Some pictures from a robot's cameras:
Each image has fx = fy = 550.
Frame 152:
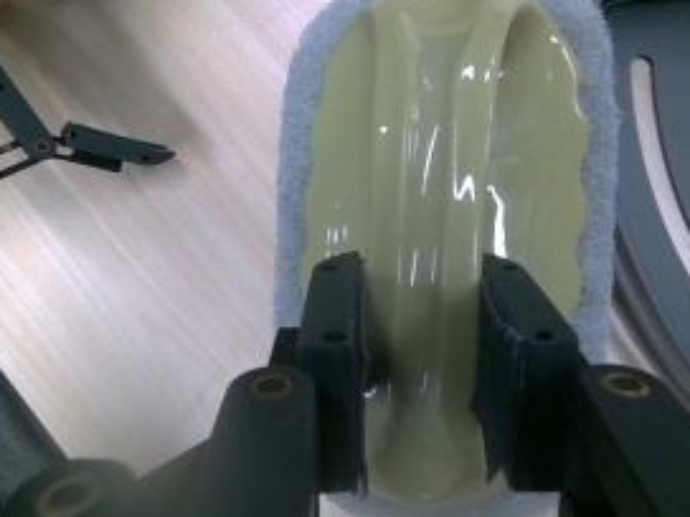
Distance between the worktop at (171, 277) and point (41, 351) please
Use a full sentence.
The estimated distance from point (41, 351) to the worktop at (171, 277) is 7.4 cm.

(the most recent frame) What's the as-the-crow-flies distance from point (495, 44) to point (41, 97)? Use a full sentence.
The distance separating point (495, 44) and point (41, 97) is roughly 23.5 cm.

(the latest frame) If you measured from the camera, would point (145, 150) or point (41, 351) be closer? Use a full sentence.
Of point (145, 150) and point (41, 351), the lower depth value goes to point (145, 150).

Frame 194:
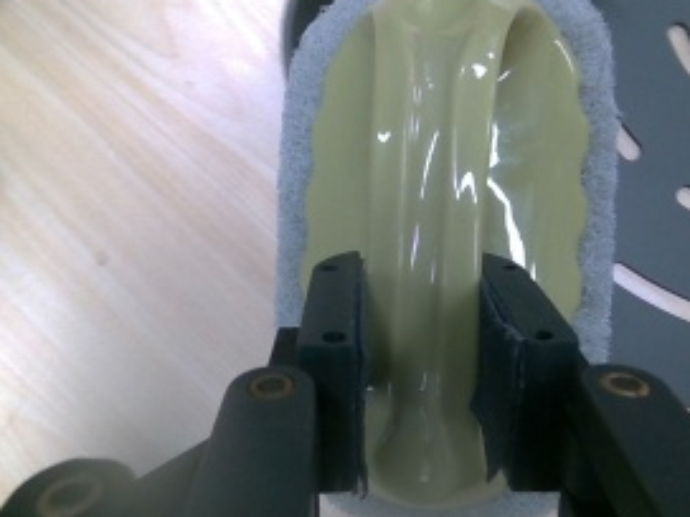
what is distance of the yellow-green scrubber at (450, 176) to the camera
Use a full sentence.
The distance between the lens and the yellow-green scrubber at (450, 176) is 9.1 cm.

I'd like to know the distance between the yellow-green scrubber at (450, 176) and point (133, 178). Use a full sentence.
As the crow flies, the yellow-green scrubber at (450, 176) to point (133, 178) is 18.9 cm.

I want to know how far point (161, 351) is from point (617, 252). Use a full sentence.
Taking depth into account, point (161, 351) and point (617, 252) are 19.6 cm apart.

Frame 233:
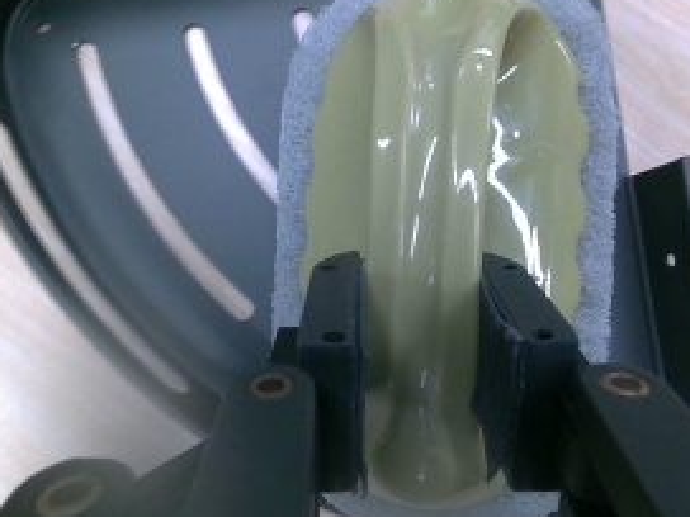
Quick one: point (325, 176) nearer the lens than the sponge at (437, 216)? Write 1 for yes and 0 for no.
0

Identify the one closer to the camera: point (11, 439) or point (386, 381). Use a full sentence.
Checking point (11, 439) against point (386, 381), the one with less depth is point (386, 381).

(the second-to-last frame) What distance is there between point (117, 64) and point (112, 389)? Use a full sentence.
Measured point to point, point (117, 64) and point (112, 389) are 14.2 cm apart.

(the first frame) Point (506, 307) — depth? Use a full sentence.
Looking through the camera, point (506, 307) is about 8.2 cm away.

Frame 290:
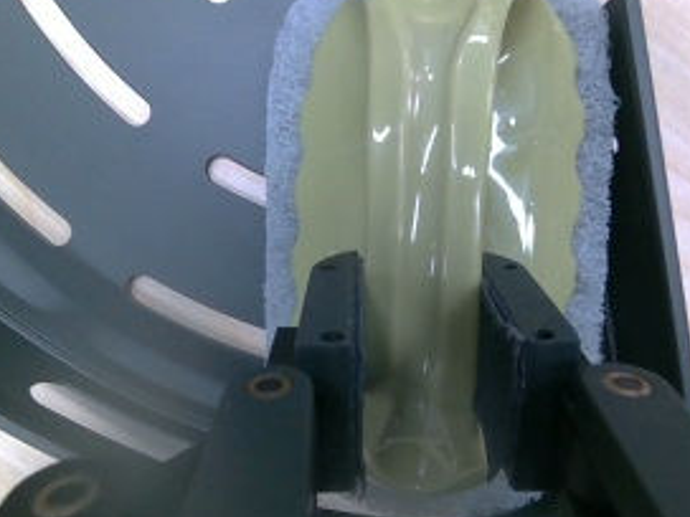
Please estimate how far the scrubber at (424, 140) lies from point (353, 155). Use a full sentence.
The distance separating the scrubber at (424, 140) and point (353, 155) is roughly 1.9 cm.

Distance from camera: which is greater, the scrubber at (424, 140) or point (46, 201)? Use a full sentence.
Checking the scrubber at (424, 140) against point (46, 201), the farther from the camera turns out to be point (46, 201).

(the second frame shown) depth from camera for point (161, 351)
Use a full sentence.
Looking through the camera, point (161, 351) is about 24.2 cm away.

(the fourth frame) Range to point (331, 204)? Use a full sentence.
From where the picture was taken, point (331, 204) is about 11.1 cm away.

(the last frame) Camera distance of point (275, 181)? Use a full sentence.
The camera is separated from point (275, 181) by 12.7 cm.

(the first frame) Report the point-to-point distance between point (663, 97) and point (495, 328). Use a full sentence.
Point (663, 97) and point (495, 328) are 17.1 cm apart.

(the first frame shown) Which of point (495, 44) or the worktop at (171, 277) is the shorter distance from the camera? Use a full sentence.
Comparing how far point (495, 44) and the worktop at (171, 277) are from the camera, the nearer is point (495, 44).

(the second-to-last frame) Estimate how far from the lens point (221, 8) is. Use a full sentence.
The range from the camera to point (221, 8) is 20.5 cm.

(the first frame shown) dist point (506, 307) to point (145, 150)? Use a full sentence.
From point (506, 307) to point (145, 150) it is 18.0 cm.

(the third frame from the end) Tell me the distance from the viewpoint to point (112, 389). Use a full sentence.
The camera sees point (112, 389) at a depth of 24.5 cm.

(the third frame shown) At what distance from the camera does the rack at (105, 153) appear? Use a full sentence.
The rack at (105, 153) has a depth from the camera of 20.5 cm.

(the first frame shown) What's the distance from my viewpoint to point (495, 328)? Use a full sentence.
The estimated depth of point (495, 328) from the camera is 8.1 cm.

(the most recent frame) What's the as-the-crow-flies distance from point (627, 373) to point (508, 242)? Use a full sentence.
The actual distance between point (627, 373) and point (508, 242) is close to 3.8 cm.

